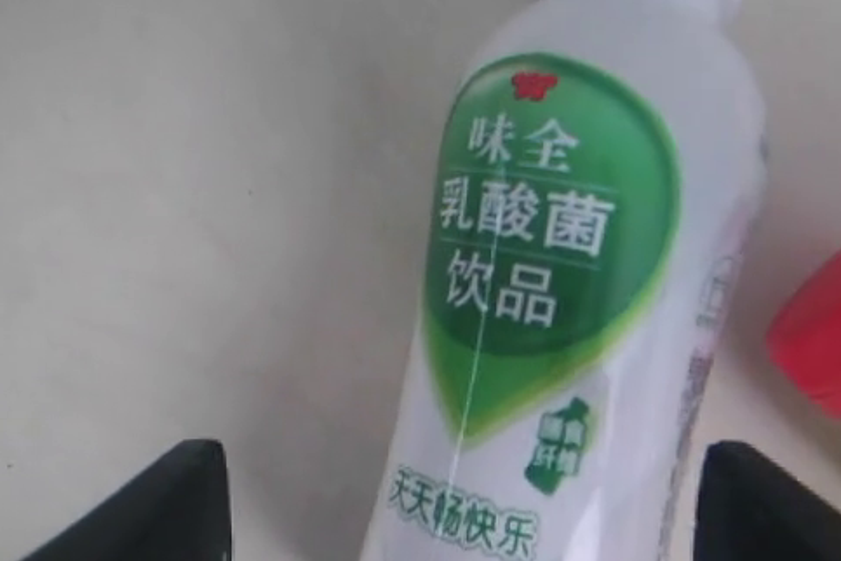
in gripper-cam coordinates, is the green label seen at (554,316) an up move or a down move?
up

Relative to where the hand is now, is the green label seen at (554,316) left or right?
right

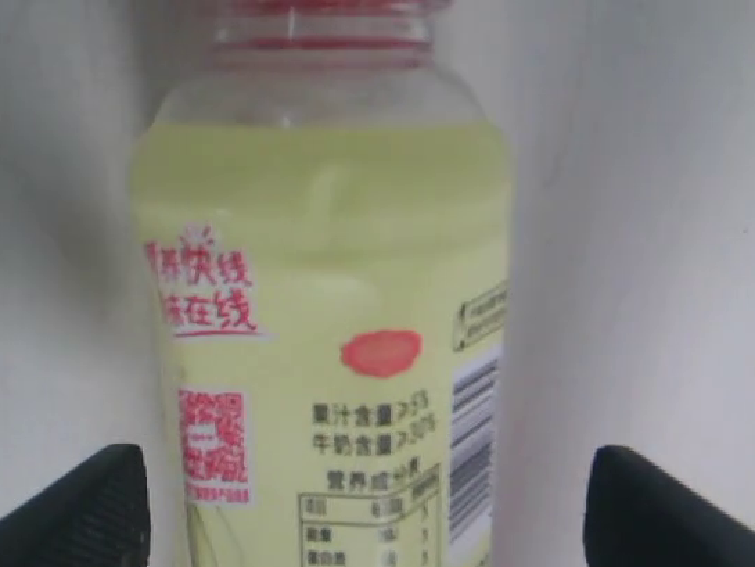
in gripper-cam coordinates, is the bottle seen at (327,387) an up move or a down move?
up

